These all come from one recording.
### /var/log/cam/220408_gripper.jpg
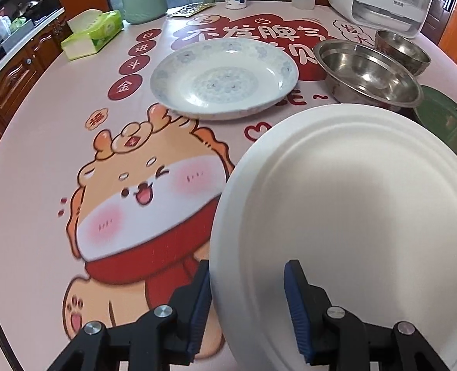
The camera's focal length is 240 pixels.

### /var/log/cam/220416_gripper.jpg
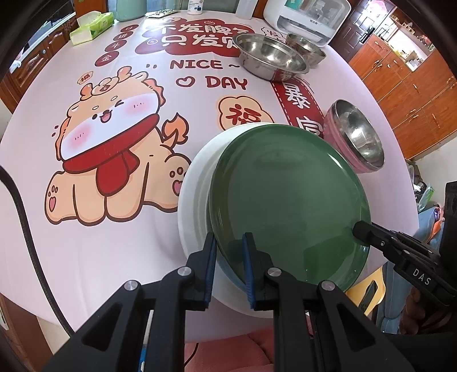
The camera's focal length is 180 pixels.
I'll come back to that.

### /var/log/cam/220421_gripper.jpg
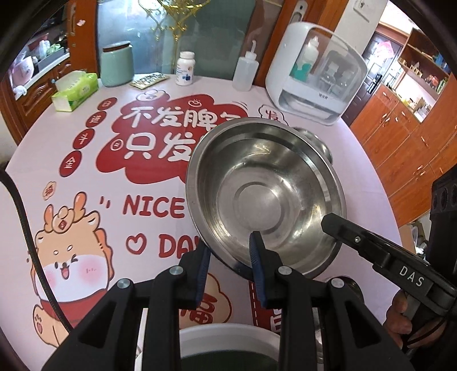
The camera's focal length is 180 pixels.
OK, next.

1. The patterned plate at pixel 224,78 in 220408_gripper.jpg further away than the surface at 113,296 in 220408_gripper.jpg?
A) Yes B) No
A)
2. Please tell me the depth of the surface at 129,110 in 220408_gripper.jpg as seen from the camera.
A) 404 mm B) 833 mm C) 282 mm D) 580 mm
C)
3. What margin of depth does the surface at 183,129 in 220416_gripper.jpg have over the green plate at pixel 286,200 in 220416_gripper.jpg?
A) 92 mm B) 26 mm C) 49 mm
C)
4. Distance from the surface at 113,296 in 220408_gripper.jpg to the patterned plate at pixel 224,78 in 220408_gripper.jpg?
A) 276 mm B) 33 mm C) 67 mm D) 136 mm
A)
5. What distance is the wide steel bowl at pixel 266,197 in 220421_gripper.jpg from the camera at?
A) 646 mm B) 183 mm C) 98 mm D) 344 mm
B)
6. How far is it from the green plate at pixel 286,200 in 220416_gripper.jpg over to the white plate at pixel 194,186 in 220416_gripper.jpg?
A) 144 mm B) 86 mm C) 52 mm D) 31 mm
B)
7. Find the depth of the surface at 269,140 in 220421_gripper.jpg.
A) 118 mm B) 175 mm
B)
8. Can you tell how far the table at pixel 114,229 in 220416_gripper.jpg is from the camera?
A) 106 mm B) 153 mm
B)
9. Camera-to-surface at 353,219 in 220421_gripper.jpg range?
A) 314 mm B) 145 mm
A)
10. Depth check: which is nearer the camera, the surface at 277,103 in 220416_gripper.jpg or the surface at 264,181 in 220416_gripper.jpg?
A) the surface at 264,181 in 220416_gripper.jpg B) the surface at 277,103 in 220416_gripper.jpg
A)
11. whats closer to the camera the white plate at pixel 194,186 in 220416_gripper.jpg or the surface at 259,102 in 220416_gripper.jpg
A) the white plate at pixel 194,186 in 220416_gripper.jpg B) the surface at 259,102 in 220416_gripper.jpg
A)
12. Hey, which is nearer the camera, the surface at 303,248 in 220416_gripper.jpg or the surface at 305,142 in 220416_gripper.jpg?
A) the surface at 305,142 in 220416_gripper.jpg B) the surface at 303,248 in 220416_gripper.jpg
B)
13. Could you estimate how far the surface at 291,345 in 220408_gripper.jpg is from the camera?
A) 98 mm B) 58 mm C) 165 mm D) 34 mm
A)
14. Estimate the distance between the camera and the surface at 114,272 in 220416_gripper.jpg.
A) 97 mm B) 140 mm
B)
